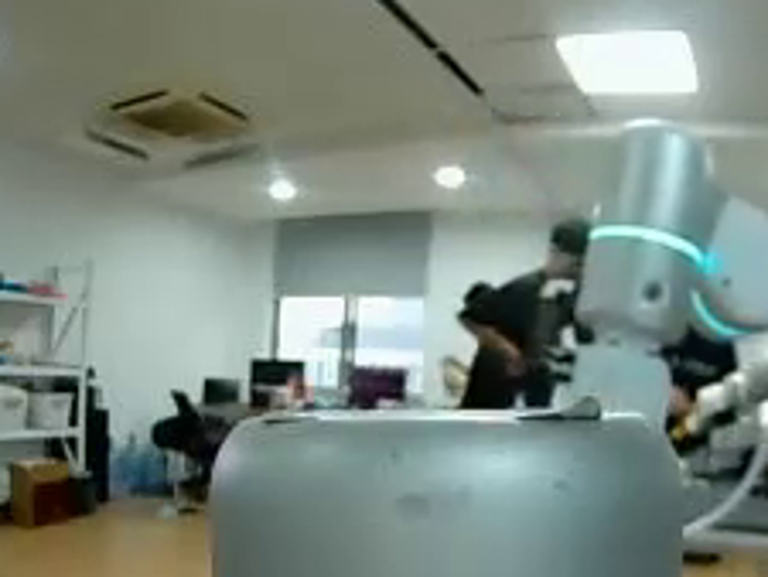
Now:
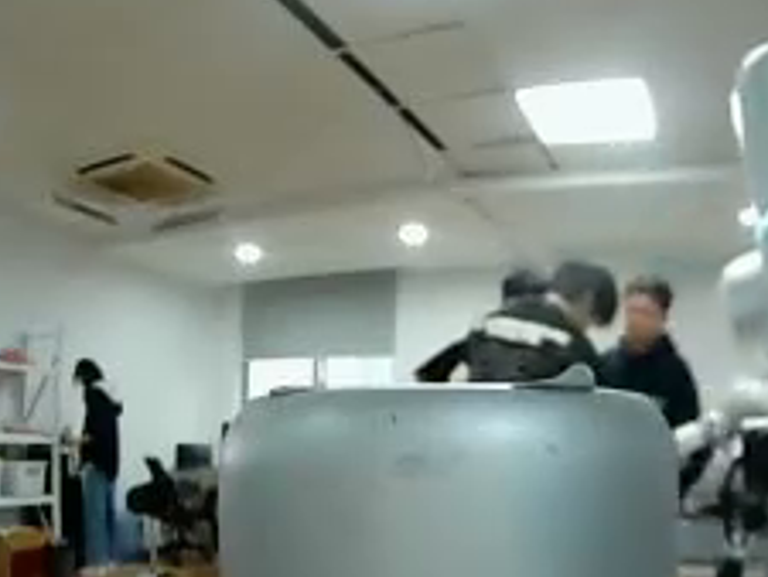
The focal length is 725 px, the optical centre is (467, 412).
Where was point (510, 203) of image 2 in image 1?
[548, 149]
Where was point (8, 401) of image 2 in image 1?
[36, 334]
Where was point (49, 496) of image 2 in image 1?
[74, 429]
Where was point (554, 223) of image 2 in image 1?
[593, 171]
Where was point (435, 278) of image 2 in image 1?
[470, 220]
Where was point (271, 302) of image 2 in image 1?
[305, 239]
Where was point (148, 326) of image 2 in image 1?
[179, 260]
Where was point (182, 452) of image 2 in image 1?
[209, 387]
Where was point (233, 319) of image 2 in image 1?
[266, 255]
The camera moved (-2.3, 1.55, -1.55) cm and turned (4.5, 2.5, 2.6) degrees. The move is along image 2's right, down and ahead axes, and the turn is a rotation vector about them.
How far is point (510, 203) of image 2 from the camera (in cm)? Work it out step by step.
In image 1: (548, 149)
Lens distortion: too large to triangulate
Depth ≈ 432.3 cm
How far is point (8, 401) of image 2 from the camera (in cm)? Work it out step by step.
In image 1: (36, 334)
Lens distortion: too large to triangulate
Depth ≈ 429.4 cm
